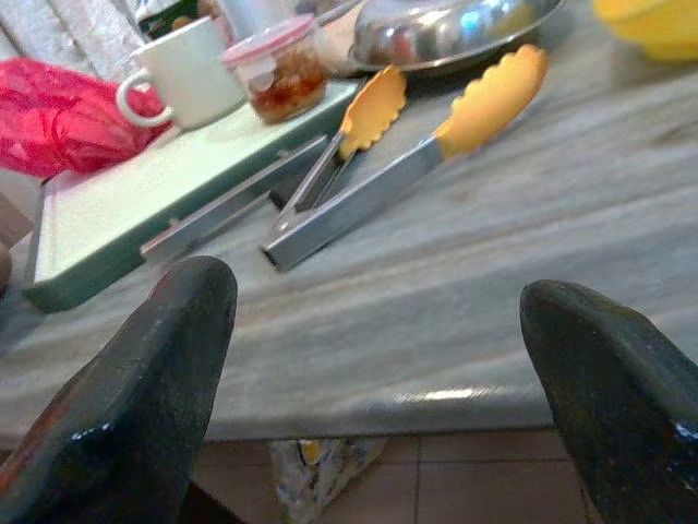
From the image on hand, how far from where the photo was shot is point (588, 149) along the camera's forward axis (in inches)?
7.85

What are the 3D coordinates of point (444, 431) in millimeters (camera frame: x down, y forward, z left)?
(54, 139, -28)

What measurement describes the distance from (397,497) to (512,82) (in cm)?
82.2

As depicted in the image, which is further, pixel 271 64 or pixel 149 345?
pixel 271 64

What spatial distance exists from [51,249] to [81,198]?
0.302ft

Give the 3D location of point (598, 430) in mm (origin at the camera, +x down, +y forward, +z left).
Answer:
(28, 73, -40)

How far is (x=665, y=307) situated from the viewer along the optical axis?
0.127 metres

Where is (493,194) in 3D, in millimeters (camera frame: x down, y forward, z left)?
(-30, 200, -63)

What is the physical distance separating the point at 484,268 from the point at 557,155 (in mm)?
78

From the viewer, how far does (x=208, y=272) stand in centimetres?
9.0

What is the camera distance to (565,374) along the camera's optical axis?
83mm

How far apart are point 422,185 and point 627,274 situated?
0.359 feet

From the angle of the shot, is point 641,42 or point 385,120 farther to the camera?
point 385,120

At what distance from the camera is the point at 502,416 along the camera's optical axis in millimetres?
130

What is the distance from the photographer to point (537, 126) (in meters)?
0.232

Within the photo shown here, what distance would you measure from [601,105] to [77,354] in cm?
29.7

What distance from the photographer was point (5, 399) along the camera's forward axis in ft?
0.727

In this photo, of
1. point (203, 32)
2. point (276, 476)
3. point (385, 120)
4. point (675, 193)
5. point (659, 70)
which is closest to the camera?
point (675, 193)

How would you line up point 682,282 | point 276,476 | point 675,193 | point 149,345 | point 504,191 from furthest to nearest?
point 276,476 > point 504,191 > point 675,193 > point 682,282 > point 149,345

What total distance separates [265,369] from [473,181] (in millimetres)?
129

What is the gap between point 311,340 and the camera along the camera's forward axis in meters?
0.172

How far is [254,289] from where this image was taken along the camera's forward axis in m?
0.211

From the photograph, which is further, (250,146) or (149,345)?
(250,146)
